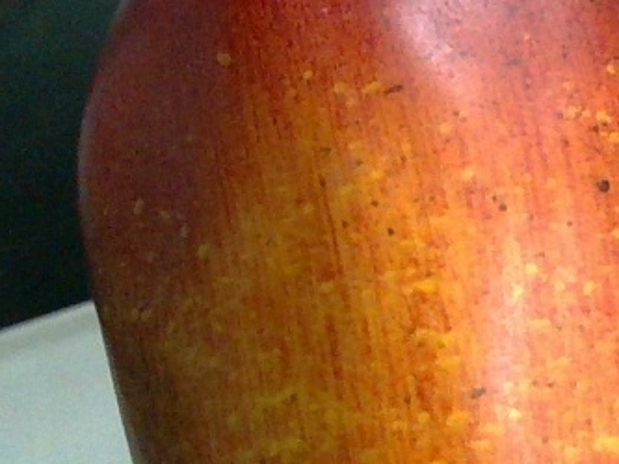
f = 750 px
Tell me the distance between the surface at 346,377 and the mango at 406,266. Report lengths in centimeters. About 1.0 centimeters.
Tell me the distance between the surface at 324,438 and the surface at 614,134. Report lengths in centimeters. About 3.5 centimeters.
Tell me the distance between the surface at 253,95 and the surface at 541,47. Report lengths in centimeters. About 2.4 centimeters.
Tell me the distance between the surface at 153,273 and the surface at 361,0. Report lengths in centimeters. About 3.0 centimeters.
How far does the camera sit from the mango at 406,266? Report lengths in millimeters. Roughly 58 millimeters from the viewpoint.
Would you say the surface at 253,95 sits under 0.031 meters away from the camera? no
